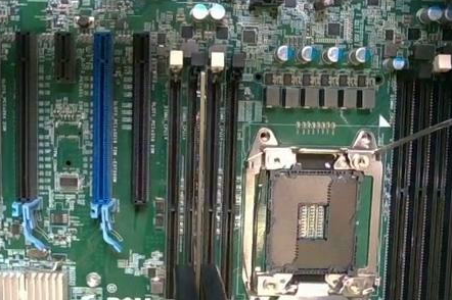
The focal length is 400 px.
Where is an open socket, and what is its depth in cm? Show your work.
Pixel: (313, 218)
Edges: (242, 220), (380, 224)
Size in the image = √((380 − 242)² + (224 − 220)²) = 138 px
True size ≈ 7.8 cm
Depth = focal length × true size ÷ size in the image = 400 × 7.8 ÷ 138 = 22.6 cm
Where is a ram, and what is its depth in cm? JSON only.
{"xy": [200, 184], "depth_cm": 22.2}
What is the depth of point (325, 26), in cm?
21.9
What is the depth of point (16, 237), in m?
0.224
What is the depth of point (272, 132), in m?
0.222
